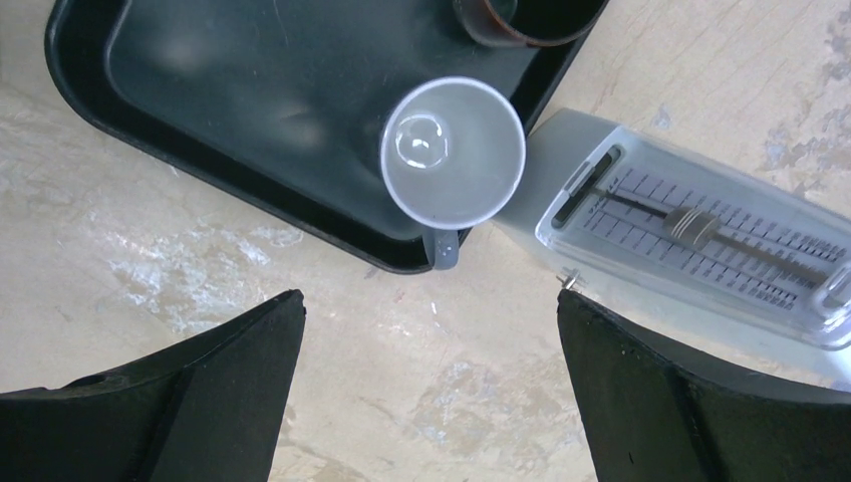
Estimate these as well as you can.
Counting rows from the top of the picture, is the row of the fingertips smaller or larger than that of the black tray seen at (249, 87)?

larger

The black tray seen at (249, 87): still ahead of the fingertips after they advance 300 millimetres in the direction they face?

no

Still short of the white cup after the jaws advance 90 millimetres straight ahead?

yes

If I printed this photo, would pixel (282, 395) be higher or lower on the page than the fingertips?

lower

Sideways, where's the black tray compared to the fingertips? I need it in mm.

105 to the left

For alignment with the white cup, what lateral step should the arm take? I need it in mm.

14 to the right

